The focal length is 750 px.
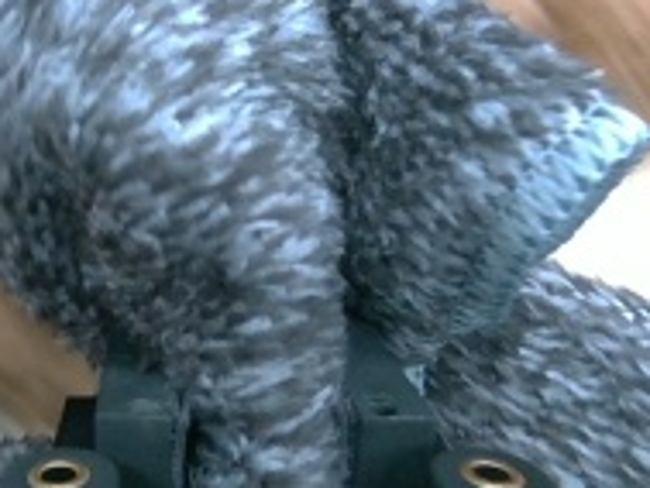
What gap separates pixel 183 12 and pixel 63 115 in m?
0.016

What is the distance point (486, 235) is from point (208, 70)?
3.7 centimetres

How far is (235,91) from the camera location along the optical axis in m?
0.077

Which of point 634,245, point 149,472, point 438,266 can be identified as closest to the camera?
point 149,472

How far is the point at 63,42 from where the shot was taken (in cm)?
7.7

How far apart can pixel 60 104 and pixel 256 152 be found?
0.069 ft

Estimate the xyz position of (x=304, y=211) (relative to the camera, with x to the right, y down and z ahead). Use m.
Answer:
(-0.002, -0.003, 0.076)

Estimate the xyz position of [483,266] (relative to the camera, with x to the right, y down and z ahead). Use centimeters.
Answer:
(1.8, 0.3, 9.3)

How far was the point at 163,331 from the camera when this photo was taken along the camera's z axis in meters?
0.078

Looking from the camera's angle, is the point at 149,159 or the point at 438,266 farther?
the point at 438,266

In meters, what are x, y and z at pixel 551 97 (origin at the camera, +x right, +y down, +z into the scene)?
(0.024, -0.016, 0.089)

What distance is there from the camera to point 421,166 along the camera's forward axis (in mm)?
89

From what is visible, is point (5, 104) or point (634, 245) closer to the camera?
point (5, 104)

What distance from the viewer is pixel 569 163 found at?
8.8 cm

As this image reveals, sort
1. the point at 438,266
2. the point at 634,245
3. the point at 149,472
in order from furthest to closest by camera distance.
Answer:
1. the point at 634,245
2. the point at 438,266
3. the point at 149,472

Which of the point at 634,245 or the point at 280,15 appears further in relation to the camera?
the point at 634,245

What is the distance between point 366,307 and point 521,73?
0.102ft

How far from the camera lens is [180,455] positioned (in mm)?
75

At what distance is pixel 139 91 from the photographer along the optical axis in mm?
74

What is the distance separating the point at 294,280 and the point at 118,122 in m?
0.023

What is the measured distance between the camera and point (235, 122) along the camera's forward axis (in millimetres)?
76

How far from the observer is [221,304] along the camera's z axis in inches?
2.92

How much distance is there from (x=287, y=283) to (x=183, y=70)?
0.079 feet
